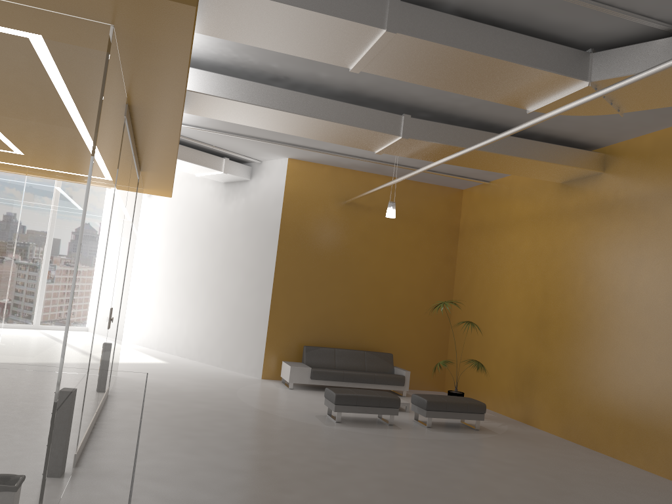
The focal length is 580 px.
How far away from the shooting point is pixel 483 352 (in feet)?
37.4

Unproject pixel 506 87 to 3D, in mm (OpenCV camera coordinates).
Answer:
(1785, -1717, 6077)

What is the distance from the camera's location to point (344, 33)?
527 cm

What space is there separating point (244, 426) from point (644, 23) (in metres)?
6.16

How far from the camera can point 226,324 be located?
12576 mm

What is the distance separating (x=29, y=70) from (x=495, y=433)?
25.4 ft

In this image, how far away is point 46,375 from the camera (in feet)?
11.5

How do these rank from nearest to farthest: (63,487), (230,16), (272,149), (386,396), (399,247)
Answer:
(63,487) < (230,16) < (386,396) < (272,149) < (399,247)

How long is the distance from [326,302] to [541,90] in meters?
6.96

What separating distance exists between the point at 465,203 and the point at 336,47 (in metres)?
7.90

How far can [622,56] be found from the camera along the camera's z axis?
217 inches

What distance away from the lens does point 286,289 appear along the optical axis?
1180 centimetres

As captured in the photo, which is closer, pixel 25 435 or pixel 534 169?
pixel 25 435

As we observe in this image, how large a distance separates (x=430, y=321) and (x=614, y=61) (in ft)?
25.9

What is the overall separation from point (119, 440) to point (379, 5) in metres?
5.01

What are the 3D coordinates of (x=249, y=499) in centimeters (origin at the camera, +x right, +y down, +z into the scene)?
(-71, 204, 479)

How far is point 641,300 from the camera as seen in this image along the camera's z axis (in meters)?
7.85

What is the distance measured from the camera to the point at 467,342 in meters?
12.0

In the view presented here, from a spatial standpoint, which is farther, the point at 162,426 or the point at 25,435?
the point at 162,426

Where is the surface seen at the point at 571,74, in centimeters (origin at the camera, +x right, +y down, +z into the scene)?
(229, -172, 565)

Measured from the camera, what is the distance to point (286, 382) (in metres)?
11.5

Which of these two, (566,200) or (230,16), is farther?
(566,200)

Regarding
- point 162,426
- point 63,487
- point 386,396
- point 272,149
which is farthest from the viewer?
point 272,149
